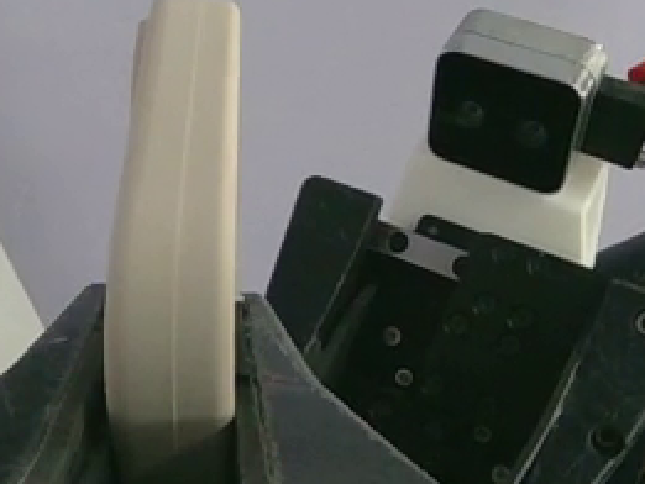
extra depth of the spot at x=371, y=248 over the spot at x=176, y=428:
20.0 cm
the spot at x=280, y=48 observed depth:
79.8 cm
closer: the spot at x=460, y=307 or the spot at x=362, y=122:
The spot at x=460, y=307
Distance (the spot at x=171, y=472, the spot at x=371, y=248):
20.1 cm
the spot at x=171, y=472 distance from viewpoint:
10.0 cm
point-to-point distance the spot at x=280, y=48–the spot at x=176, y=428:
71.9 cm
the spot at x=315, y=188 camera depth:
30.1 cm
the spot at x=315, y=188 distance from the spot at x=460, y=307:
5.1 cm
